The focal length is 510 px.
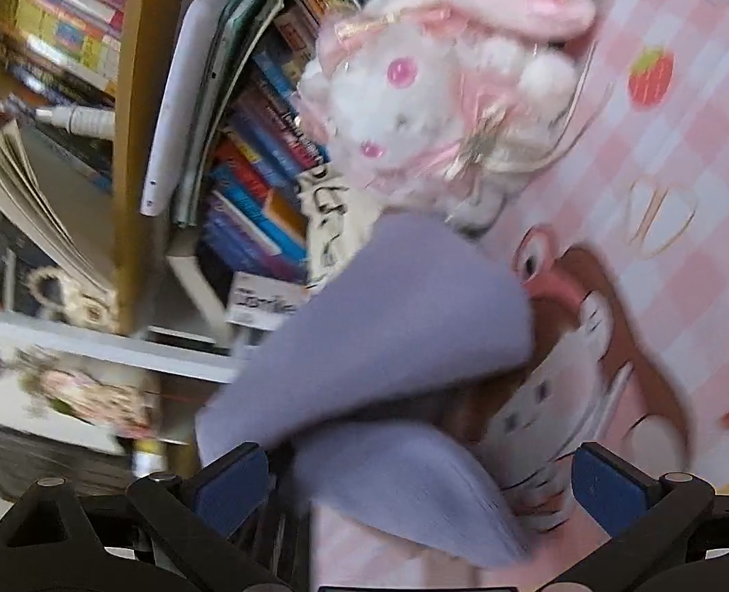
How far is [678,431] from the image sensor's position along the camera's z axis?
0.595 feet

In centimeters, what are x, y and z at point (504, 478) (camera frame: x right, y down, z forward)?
(8.7, 11.5, 30.0)

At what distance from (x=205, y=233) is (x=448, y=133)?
39.9 centimetres

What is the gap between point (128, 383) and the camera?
720 mm

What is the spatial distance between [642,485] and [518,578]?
0.21m

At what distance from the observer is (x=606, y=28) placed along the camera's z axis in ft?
0.92

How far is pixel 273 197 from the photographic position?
56.4 cm

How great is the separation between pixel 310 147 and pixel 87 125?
240mm

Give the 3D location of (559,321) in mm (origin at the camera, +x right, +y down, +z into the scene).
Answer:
(115, 15, 285)

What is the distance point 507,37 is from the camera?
288 mm

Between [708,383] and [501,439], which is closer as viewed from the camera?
[708,383]

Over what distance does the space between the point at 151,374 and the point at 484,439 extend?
627mm

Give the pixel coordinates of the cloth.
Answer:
[392, 316]

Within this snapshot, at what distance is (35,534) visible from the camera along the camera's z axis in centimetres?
6.9

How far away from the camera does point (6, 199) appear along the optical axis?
0.41 meters

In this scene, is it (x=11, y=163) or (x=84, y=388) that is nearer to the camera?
(x=11, y=163)

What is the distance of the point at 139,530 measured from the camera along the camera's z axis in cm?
7.7

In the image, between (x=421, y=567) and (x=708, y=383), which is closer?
(x=708, y=383)
